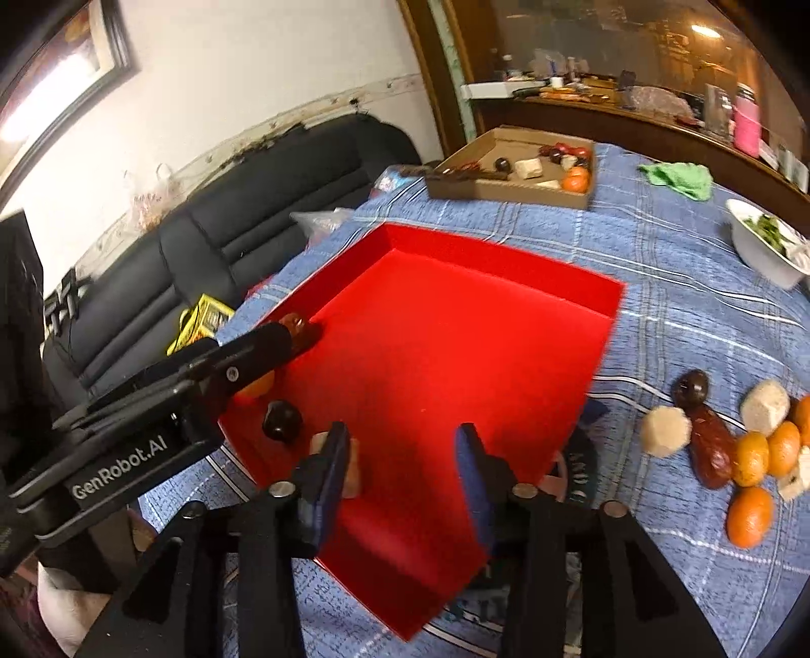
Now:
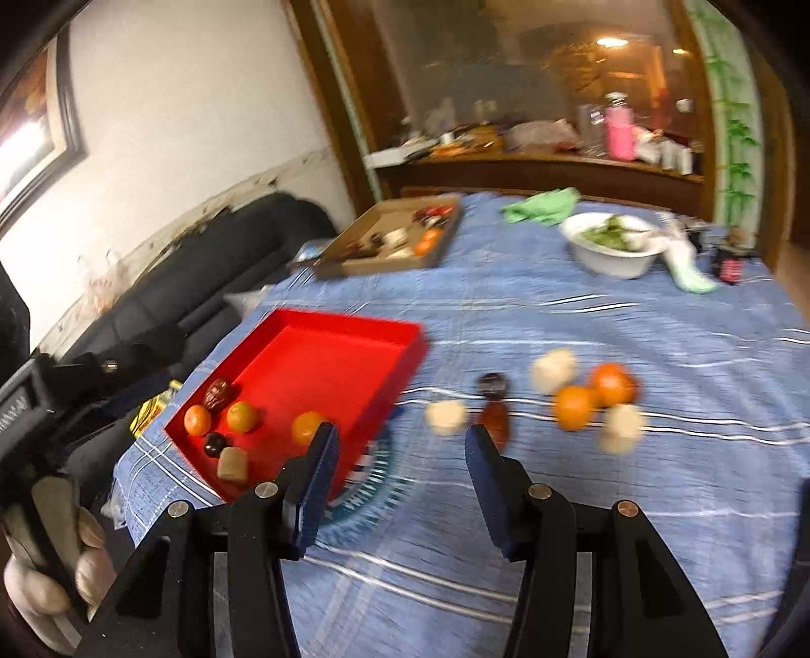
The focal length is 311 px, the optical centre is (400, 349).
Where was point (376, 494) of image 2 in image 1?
hidden
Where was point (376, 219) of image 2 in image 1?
[492, 146]
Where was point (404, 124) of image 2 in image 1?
[506, 61]
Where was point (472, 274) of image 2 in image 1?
[639, 231]
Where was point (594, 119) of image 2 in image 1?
[722, 103]
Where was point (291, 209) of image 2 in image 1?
[372, 133]
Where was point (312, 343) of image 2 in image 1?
[437, 277]
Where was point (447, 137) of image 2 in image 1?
[557, 81]
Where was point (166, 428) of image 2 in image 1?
hidden
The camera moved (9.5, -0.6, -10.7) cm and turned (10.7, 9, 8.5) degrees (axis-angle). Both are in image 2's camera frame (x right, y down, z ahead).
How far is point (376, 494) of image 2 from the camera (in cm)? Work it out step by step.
Same point in image 1: hidden, so can't triangulate
Depth ≈ 21.4 cm
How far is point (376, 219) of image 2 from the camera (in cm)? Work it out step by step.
Same point in image 1: (492, 146)
Lens distortion: too large to triangulate
Depth ≈ 67.7 cm
